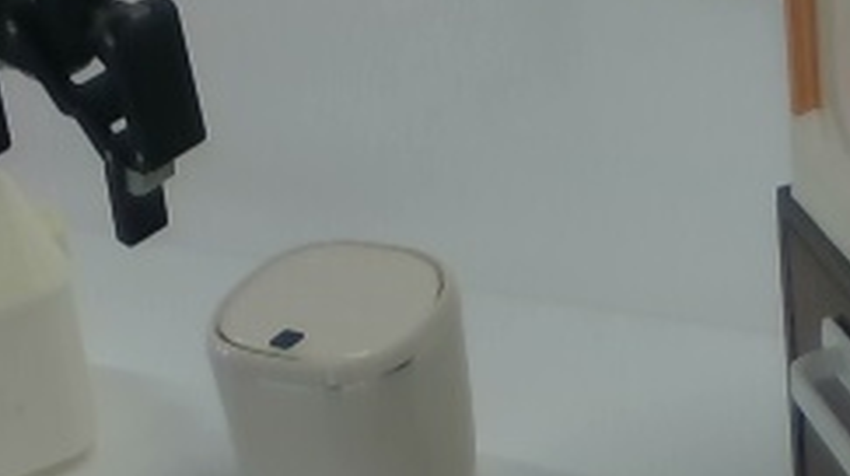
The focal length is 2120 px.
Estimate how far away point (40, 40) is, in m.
0.77
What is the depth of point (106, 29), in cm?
74.4
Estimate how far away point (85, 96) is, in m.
0.78
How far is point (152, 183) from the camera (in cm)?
80.0
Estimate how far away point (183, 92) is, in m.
0.77
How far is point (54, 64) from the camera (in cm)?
77.2
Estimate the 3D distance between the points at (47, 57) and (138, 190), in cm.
6.0
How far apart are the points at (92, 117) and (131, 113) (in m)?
0.03
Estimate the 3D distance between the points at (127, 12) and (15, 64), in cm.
7.1
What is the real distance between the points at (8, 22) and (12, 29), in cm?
0.3
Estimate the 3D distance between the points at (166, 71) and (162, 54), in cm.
0.6
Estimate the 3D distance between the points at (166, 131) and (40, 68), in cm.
5.2
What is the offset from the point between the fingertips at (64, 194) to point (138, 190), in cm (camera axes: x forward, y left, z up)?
-4.9, -3.7, -0.4
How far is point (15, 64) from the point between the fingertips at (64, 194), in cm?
6.6
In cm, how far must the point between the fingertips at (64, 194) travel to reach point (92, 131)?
6.7
